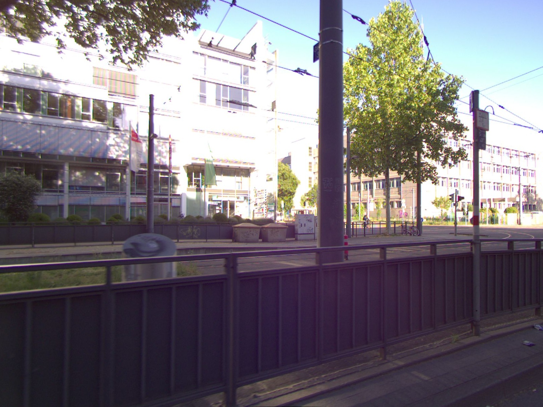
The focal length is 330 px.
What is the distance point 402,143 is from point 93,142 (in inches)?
1169

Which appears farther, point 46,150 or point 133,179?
point 133,179

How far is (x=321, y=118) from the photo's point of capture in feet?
11.8

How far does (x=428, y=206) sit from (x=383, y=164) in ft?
191

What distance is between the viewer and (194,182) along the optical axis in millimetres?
43495

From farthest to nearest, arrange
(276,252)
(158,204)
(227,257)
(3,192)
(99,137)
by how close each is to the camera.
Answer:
(158,204) → (99,137) → (3,192) → (276,252) → (227,257)

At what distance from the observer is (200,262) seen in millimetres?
10163

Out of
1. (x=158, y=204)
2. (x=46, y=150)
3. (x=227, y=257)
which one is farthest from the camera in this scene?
(x=158, y=204)

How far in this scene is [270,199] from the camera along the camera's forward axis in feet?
164

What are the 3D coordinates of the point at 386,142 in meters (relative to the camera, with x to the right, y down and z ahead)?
(7.55, -3.83, 21.51)

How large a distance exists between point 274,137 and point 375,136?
30.4 meters

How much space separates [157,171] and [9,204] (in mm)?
15513

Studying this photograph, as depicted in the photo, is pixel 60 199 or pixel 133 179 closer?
pixel 60 199

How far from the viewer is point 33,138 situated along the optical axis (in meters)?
32.5

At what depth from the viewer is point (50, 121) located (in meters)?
33.0

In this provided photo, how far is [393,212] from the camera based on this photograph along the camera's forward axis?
7663 centimetres

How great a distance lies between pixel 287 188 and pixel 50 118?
108ft

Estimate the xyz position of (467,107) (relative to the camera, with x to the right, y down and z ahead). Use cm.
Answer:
(209, -98, 346)

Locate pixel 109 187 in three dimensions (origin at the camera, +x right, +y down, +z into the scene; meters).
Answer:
(-17.59, -1.71, 37.40)

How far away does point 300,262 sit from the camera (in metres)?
10.2

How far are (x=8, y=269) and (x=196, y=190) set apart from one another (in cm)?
3261

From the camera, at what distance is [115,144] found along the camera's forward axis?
117 feet

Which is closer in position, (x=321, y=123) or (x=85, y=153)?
(x=321, y=123)
